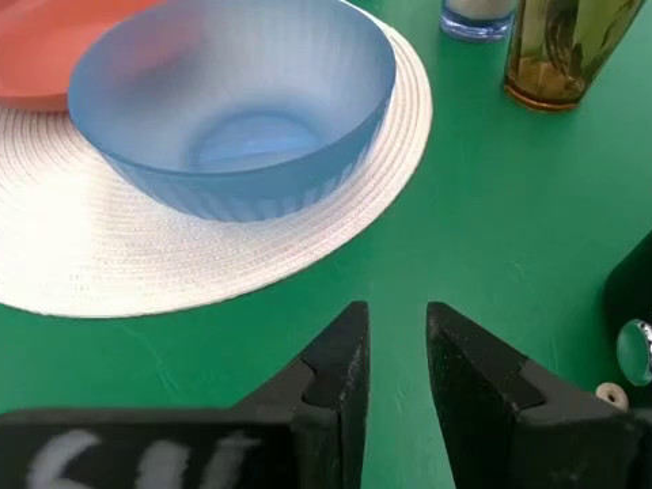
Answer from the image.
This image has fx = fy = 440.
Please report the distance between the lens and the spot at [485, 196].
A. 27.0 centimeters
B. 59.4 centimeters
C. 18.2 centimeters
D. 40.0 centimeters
A. 27.0 centimeters
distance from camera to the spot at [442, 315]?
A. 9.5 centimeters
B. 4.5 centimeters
A. 9.5 centimeters
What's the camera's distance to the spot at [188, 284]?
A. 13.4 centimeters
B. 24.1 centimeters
B. 24.1 centimeters
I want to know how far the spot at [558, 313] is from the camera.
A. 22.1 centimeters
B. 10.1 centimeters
A. 22.1 centimeters
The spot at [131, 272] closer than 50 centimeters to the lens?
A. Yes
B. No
A. Yes
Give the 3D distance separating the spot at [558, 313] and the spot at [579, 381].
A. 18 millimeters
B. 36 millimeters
B. 36 millimeters
